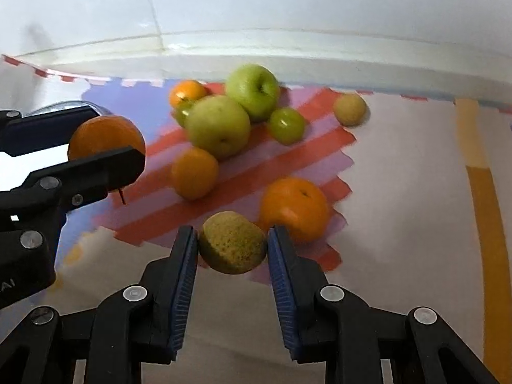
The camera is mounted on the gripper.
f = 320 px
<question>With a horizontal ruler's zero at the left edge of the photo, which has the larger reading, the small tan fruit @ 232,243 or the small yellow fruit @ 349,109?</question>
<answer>The small yellow fruit.</answer>
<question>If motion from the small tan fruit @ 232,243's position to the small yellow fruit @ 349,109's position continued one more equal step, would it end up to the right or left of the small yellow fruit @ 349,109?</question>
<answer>Right.</answer>
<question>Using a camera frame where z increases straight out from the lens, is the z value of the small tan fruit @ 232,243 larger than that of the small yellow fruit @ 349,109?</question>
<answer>No.</answer>
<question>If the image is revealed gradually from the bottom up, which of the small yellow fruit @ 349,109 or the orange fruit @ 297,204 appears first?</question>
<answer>The orange fruit.</answer>
